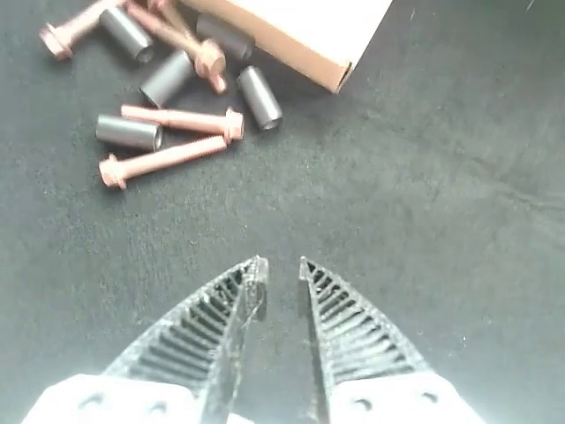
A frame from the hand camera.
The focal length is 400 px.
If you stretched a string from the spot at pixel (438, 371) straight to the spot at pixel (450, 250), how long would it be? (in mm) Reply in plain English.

Straight-line distance, the spot at pixel (438, 371) to the spot at pixel (450, 250): 76mm.

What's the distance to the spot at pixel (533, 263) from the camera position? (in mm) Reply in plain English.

Relative to the camera, the spot at pixel (533, 263) sits at a depth of 265mm.

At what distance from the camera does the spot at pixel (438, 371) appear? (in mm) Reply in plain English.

From the viewpoint of this photo, the spot at pixel (438, 371) is 250mm away.

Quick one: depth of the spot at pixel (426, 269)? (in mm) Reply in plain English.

The spot at pixel (426, 269) lies at roughly 259mm from the camera.

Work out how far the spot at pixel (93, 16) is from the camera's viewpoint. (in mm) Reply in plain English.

Measured from the camera, the spot at pixel (93, 16) is 250mm away.

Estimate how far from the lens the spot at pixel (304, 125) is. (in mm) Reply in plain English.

From where the picture was taken, the spot at pixel (304, 125) is about 266mm away.

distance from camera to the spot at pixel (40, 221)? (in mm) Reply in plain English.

The depth of the spot at pixel (40, 221) is 242mm.

